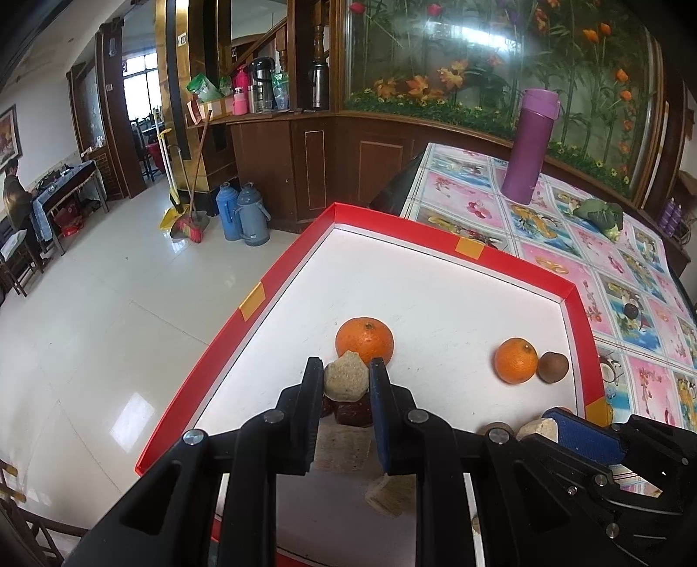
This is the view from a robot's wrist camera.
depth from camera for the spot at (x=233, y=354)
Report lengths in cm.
15.4 cm.
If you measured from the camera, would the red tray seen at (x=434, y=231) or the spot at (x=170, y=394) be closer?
The red tray seen at (x=434, y=231).
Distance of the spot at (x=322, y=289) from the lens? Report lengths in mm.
205 mm.
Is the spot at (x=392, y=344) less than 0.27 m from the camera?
Yep.
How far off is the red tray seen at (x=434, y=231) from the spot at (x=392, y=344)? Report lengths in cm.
12.9 cm.
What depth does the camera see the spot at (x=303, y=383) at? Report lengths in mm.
100 mm.
